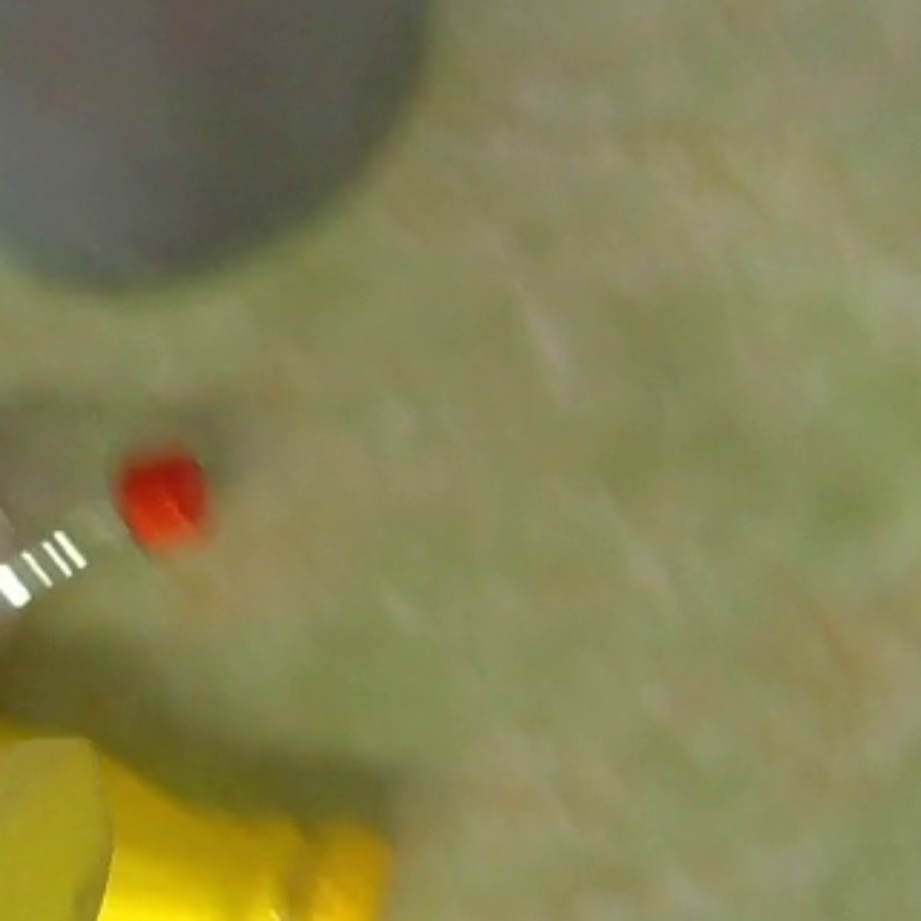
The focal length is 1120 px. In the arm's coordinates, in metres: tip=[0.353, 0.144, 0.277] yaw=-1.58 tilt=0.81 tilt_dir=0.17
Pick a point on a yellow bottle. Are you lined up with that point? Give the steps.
Yellow bottle: pixel (271, 902)
Where the gripper would land if lowered vertically: (677, 764)
Gap right in the picture ~ -0.109 m
Gap up in the picture ~ -0.034 m
Picture right, in the arm's axes = (cos(yaw), sin(yaw)) = (cos(-1.58), sin(-1.58)) = (-0.009, -1.000)
Picture up, in the arm's axes = (-sin(yaw), cos(yaw)) = (1.000, -0.009)
Move = gap right * picture right + gap up * picture up = -0.109 * (-0.009, -1.000) + (-0.034) * (1.000, -0.009) = (-0.033, 0.109) m
New position = tip + move = (0.353, 0.144) + (-0.033, 0.109) = (0.320, 0.253) m
Length of the move = sqrt((-0.033)**2 + 0.109**2) = 0.114 m
Lined up (within 0.02 m)? 0.114 >= 0.02, so no
